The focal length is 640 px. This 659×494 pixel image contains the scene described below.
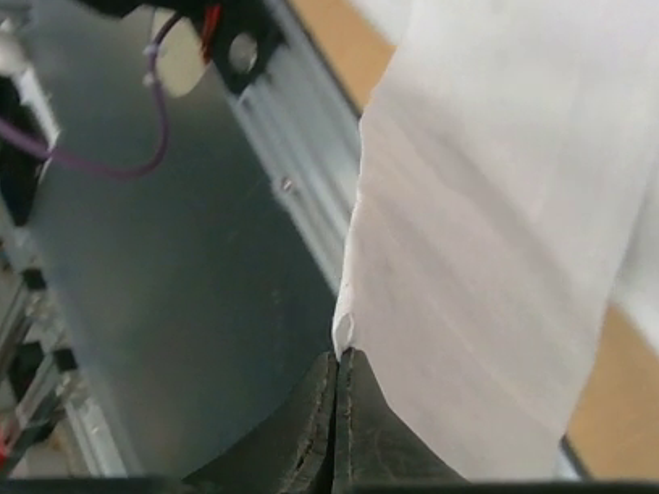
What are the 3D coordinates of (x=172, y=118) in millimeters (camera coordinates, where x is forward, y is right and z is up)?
(578, -138, 113)

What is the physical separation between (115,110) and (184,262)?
179mm

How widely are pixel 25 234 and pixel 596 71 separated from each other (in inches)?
28.98

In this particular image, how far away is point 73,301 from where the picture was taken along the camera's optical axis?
0.763 metres

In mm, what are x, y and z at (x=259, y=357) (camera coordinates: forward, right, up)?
(522, -57, -91)

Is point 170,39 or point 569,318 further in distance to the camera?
point 170,39

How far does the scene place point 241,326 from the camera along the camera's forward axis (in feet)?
1.753

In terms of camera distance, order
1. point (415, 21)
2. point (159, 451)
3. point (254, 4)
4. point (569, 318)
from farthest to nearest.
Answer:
point (159, 451)
point (254, 4)
point (415, 21)
point (569, 318)

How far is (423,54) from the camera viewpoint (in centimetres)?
35.8

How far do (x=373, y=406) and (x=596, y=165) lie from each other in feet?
0.778

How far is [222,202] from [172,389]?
20.6cm

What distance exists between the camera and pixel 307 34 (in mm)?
446

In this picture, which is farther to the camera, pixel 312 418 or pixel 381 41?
pixel 381 41

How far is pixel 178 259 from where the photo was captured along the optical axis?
0.592m

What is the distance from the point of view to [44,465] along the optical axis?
172.4 cm

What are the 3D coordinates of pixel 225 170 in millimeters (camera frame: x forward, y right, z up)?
(529, -84, 62)

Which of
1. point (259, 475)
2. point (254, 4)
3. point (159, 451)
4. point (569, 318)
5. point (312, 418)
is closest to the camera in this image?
point (259, 475)

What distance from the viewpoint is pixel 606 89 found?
29.5 centimetres

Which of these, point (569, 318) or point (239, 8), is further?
point (239, 8)

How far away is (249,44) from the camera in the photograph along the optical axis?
0.484 metres

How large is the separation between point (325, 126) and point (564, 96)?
17.9 cm

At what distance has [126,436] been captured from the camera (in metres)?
0.705

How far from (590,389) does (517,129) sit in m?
0.139
